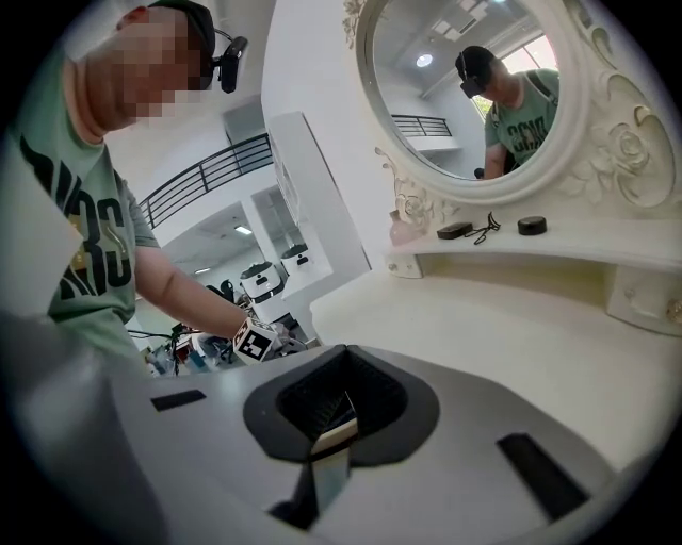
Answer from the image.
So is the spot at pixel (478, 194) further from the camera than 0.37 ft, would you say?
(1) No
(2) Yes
(2)
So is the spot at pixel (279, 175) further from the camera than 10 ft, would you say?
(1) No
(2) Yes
(1)
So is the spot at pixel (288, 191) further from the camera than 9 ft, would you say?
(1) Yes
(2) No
(2)
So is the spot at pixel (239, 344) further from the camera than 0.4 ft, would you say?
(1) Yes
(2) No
(1)
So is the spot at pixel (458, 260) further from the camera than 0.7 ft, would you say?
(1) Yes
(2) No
(1)
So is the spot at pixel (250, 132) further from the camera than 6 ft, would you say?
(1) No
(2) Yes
(2)
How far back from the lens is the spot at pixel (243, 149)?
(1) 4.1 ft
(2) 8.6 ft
(2)
